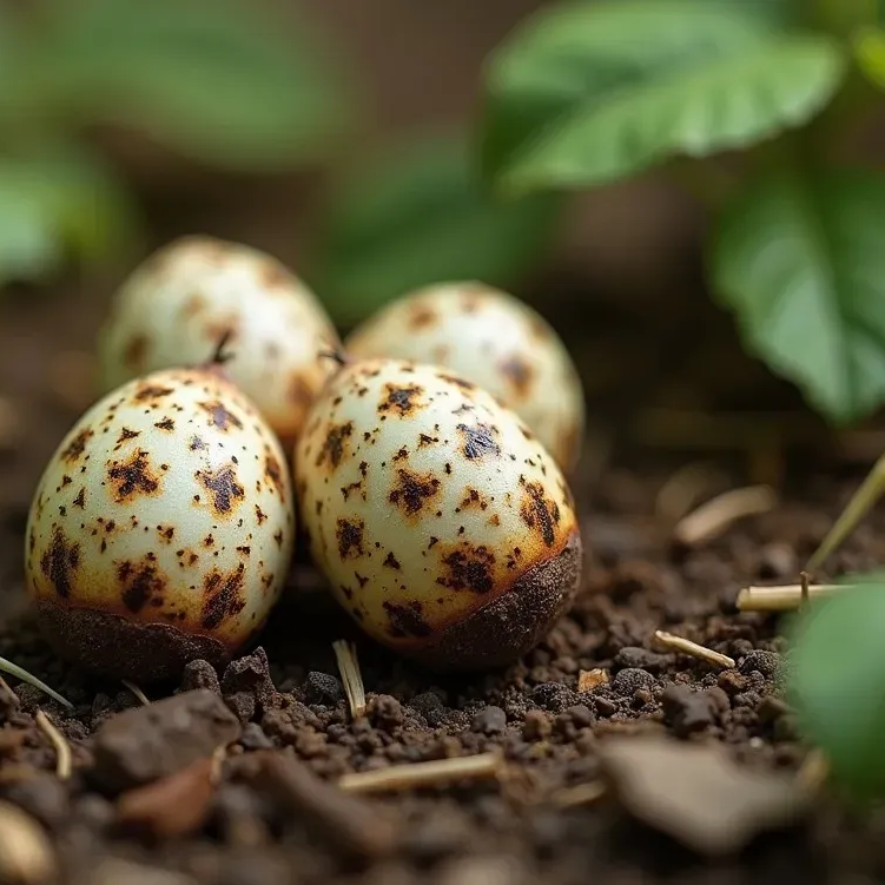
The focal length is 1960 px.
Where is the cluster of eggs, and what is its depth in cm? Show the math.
Location: (305, 454)
Opposite edges: (40, 488), (576, 454)
Apparent size = √((576 − 40)² + (488 − 454)²) = 537 px
Physical size ≈ 5.5 cm
Distance = focal length × physical size / apparent size = 1960 × 5.5 / 537 = 20.1 cm
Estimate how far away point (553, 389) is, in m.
0.227
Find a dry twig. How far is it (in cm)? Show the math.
Location: (423, 773)
Opposite edges: (339, 786), (502, 763)
Apparent size = √((502 − 339)² + (786 − 763)²) = 165 px
Physical size ≈ 1.5 cm
Distance = focal length × physical size / apparent size = 1960 × 1.5 / 165 = 17.8 cm
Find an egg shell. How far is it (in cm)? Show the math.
Location: (436, 514)
Opposite edges: (335, 377), (530, 647)
Apparent size = √((530 − 335)² + (647 − 377)²) = 333 px
Physical size ≈ 3.4 cm
Distance = focal length × physical size / apparent size = 1960 × 3.4 / 333 = 20.0 cm
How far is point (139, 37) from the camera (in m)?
0.342
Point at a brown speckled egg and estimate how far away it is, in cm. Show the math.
Location: (162, 526)
Opposite edges: (106, 673), (217, 369)
Apparent size = √((217 − 106)² + (673 − 369)²) = 324 px
Physical size ≈ 3.3 cm
Distance = focal length × physical size / apparent size = 1960 × 3.3 / 324 = 20.0 cm
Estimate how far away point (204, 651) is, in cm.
19.8
